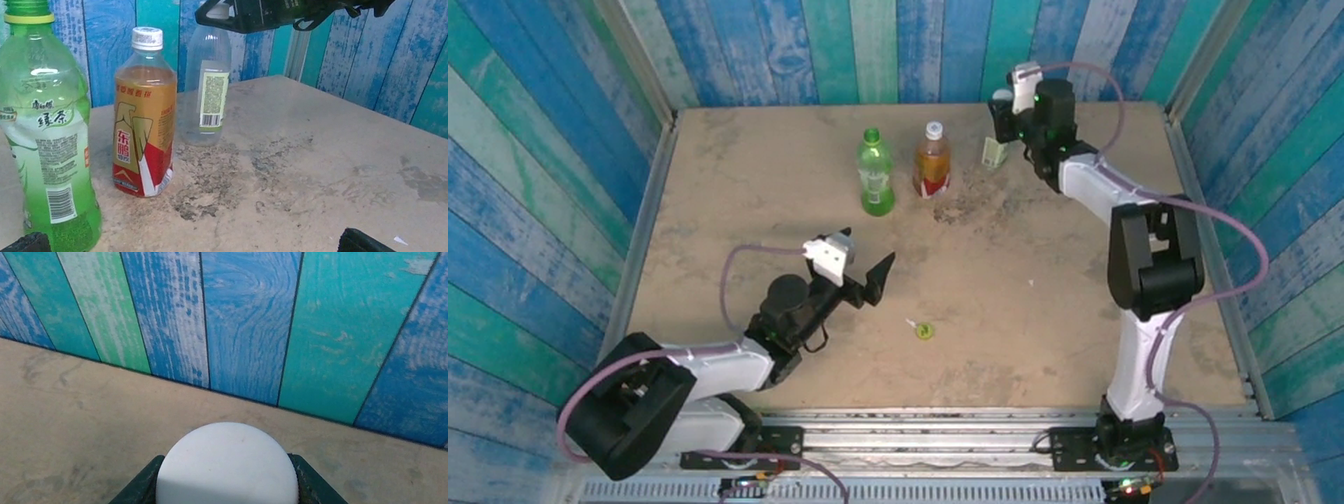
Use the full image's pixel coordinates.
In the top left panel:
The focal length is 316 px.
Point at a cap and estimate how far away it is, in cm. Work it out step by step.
Position in the image: (147, 36)
Endpoints: (132, 39), (162, 39)
Size in pixels = 162 - 132 = 30 px
Physical size ≈ 2.9 cm
Depth = focal length * physical size / size in pixels = 316 * 2.9 / 30 = 30.5 cm
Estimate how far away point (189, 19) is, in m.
0.640
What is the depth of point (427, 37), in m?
0.610
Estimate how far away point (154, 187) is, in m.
0.357
